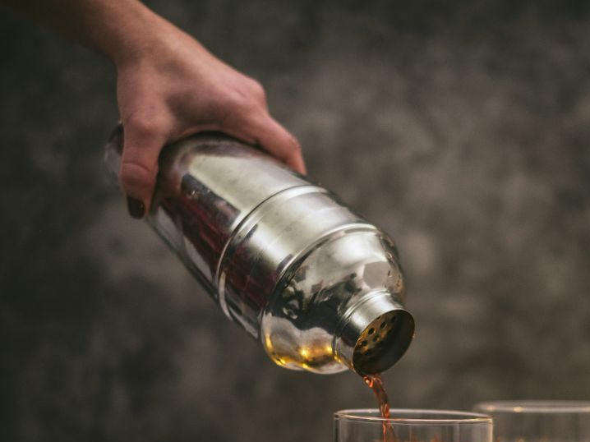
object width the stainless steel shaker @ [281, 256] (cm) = 8
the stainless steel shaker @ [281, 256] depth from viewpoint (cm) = 67
